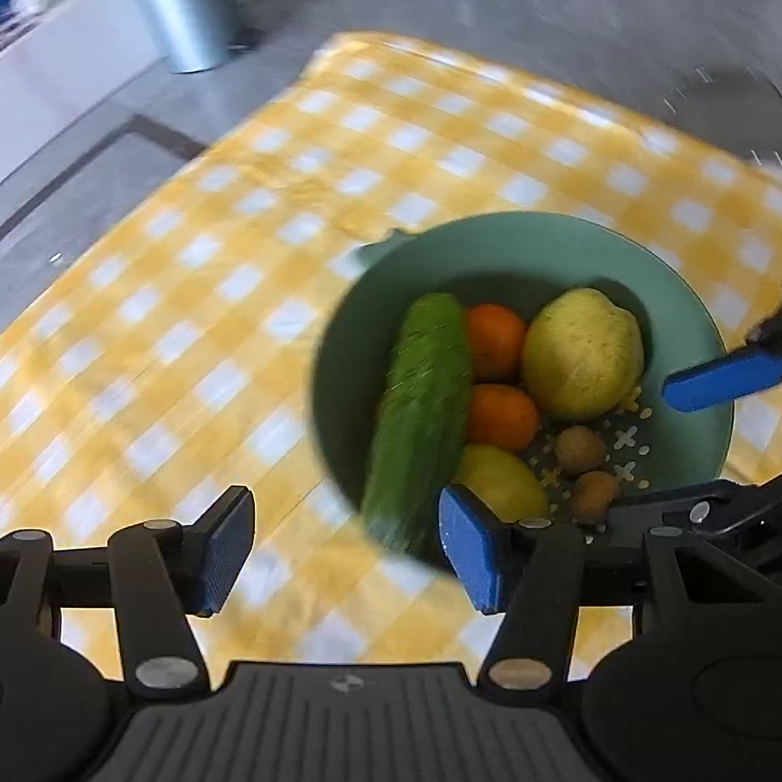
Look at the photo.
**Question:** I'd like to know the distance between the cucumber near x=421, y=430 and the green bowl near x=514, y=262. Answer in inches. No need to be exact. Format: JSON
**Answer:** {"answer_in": 5}

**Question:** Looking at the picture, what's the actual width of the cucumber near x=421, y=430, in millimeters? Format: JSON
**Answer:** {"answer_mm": 38}

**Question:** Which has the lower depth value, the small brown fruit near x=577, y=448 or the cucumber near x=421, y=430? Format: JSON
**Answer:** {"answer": "cucumber"}

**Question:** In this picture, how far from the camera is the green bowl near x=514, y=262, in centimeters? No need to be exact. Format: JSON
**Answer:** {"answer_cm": 33}

